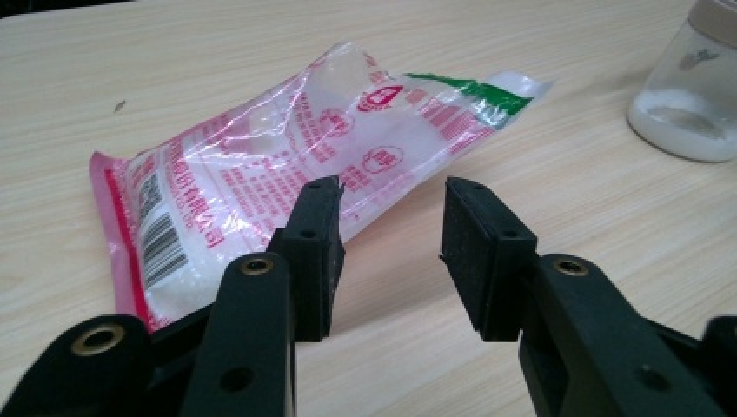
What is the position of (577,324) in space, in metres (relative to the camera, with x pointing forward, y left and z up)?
(0.058, -0.033, -0.018)

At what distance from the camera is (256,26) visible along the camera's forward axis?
1.271 ft

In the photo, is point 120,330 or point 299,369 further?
point 299,369

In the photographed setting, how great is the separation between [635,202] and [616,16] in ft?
1.051

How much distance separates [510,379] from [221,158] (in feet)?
0.547

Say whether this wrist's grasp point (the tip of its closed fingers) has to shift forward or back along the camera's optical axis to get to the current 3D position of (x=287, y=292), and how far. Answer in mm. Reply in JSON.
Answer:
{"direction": "back", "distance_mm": 45}

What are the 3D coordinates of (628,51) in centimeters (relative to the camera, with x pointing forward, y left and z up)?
(38.1, -26.5, 16.1)

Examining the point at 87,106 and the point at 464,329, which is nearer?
the point at 464,329

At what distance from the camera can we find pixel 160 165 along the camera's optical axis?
0.599 ft

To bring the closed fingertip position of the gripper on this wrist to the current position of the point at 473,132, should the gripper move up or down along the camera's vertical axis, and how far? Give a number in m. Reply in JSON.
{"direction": "up", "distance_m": 0.037}

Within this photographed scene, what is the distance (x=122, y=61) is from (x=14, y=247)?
0.202 meters

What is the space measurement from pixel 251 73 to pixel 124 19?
7.22 inches

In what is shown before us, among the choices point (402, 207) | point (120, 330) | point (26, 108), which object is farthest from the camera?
point (26, 108)

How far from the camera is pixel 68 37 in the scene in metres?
0.359

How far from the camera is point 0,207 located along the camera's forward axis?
0.722 ft

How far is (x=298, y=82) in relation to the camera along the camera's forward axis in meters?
0.199

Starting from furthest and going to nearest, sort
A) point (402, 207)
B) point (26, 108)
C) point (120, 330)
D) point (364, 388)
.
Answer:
point (26, 108)
point (402, 207)
point (364, 388)
point (120, 330)

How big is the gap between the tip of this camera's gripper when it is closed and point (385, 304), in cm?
8.9

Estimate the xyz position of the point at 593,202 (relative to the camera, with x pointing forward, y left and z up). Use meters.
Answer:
(0.238, -0.143, 0.004)

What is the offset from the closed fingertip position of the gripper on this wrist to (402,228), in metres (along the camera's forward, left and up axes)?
(0.108, -0.010, -0.010)

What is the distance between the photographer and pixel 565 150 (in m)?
0.272

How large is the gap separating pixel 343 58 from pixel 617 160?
0.672 ft

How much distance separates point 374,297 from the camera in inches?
7.48

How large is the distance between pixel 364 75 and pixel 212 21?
261 mm

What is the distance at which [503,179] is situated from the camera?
0.249m

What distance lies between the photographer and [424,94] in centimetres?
20.2

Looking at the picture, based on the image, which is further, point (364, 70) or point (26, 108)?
point (26, 108)
